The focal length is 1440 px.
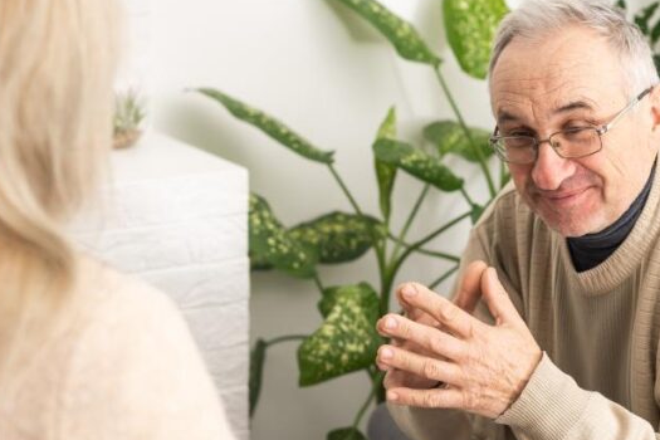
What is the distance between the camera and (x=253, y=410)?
2.61m

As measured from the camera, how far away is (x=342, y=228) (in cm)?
260

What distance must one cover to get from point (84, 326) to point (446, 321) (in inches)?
29.3

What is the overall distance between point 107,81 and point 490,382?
2.52 feet

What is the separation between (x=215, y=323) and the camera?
2.34 meters

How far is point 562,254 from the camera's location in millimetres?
1860

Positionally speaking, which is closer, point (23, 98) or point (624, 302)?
point (23, 98)

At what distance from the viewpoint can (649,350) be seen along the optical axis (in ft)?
5.72

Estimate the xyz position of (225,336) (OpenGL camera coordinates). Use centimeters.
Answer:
(-17, -19, -237)

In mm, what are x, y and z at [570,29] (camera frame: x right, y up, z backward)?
(287, 227, -1726)

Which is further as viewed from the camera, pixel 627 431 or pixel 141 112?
pixel 141 112

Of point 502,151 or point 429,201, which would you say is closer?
point 502,151

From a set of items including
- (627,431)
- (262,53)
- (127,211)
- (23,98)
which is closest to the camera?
(23,98)

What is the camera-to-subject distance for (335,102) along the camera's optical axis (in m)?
2.68

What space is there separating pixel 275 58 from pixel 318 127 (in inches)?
6.2

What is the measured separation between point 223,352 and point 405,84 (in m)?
0.67

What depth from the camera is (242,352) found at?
7.87 feet

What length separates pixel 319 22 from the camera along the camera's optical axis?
2.63m

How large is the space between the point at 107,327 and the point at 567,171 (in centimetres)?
91

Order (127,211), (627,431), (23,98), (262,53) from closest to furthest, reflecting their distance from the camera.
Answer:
(23,98)
(627,431)
(127,211)
(262,53)

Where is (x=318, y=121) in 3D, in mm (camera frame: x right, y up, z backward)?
(-20, 181, -2675)

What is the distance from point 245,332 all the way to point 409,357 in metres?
0.81

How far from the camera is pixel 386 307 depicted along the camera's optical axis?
2656mm
